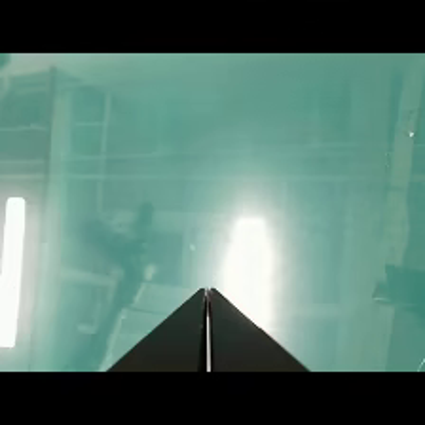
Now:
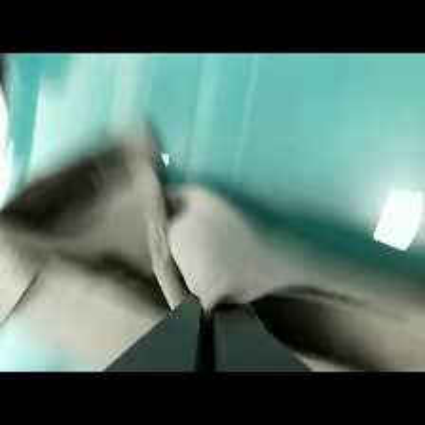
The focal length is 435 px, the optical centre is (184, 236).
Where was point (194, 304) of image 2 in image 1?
on the gripper
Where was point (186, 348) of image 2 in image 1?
on the gripper
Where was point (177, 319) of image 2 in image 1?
on the gripper
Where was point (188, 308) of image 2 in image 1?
on the gripper
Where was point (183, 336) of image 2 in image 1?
on the gripper
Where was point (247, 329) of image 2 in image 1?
on the gripper
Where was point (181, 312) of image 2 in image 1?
on the gripper
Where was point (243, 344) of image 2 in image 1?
on the gripper
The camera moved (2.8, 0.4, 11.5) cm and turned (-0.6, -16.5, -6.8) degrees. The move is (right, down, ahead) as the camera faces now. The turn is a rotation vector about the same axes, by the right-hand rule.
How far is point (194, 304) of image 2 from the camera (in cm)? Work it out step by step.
Same point in image 1: it moves with the camera, so can't triangulate
Estimated depth: about 14.9 cm
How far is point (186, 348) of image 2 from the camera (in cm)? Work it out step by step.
Same point in image 1: it moves with the camera, so can't triangulate
Estimated depth: about 11.6 cm
